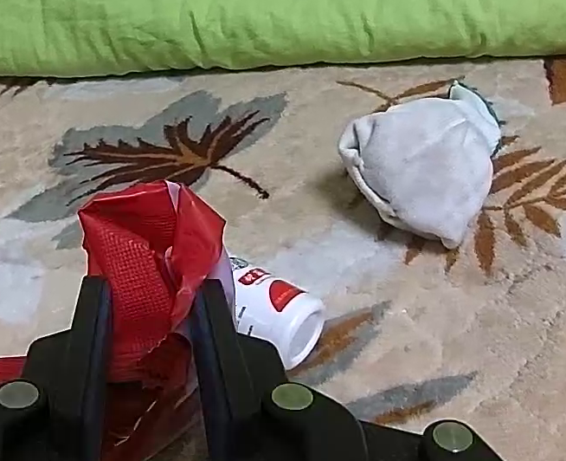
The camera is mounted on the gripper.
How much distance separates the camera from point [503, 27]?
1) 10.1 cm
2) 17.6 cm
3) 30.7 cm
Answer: 3
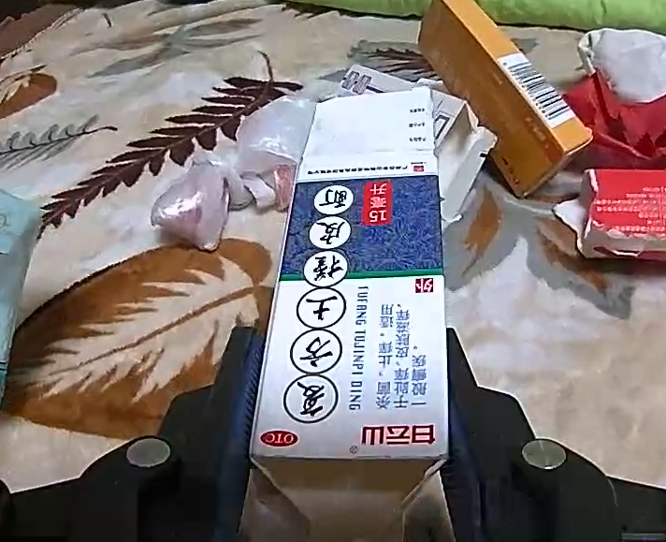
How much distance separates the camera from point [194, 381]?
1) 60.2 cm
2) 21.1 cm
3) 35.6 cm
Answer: 2
